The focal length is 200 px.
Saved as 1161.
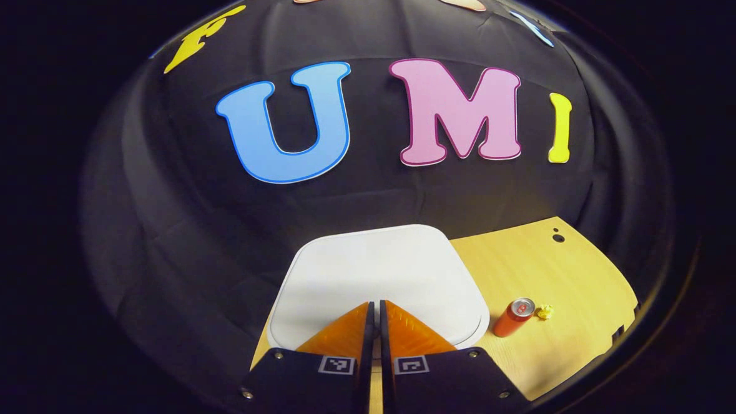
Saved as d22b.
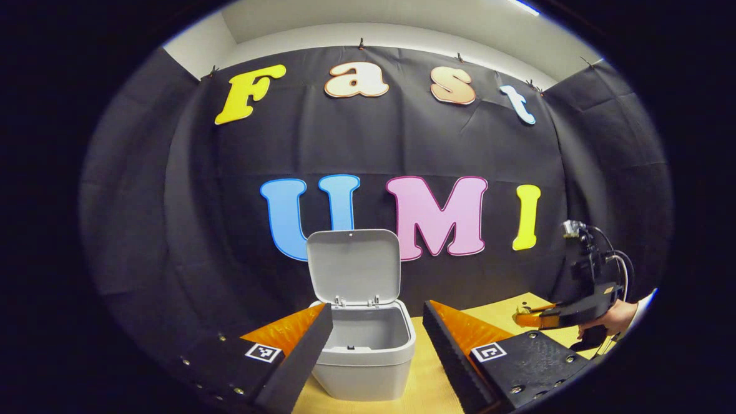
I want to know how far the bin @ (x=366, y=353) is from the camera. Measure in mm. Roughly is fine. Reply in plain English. Close to 219 millimeters.
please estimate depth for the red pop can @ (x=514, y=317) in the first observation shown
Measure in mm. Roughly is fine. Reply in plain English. About 242 millimeters from the camera.
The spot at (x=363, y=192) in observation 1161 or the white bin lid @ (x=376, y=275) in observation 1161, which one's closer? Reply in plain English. the white bin lid @ (x=376, y=275) in observation 1161
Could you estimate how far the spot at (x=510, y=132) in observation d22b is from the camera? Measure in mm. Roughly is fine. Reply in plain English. The camera is 622 millimeters from the spot at (x=510, y=132) in observation d22b.
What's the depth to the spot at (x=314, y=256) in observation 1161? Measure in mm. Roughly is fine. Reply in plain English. Looks like 242 millimeters.
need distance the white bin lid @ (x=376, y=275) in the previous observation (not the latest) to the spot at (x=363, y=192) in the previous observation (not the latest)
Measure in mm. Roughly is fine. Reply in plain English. Looks like 335 millimeters.
